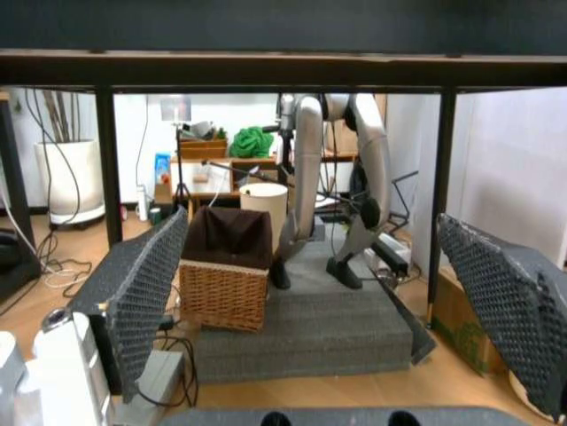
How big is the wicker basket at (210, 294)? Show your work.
Real size ≈ 29.0 cm
Endpoints: (180, 290), (264, 301)
Size in pixels = √((264 - 180)² + (301 - 290)²) = 85 px
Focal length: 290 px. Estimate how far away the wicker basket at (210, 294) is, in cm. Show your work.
Depth = focal length × real size / size in pixels = 290 × 29.0 / 85 = 98.9 cm
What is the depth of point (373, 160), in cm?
108.4
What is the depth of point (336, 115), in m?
1.125
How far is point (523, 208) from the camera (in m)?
1.012
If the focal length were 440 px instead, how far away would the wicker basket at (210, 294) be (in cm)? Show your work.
Depth = focal length × real size / size in pixels = 440 × 29.0 / 85 = 150.1 cm
